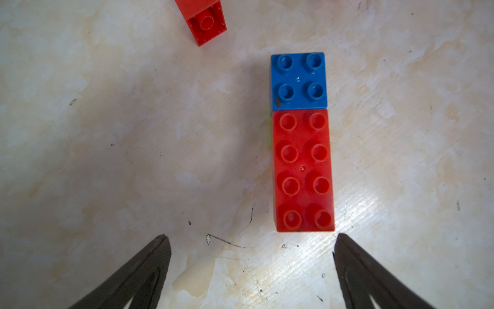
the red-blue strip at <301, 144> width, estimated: 3.2 centimetres.
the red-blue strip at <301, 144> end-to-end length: 9.6 centimetres.
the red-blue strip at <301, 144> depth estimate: 9.9 centimetres.
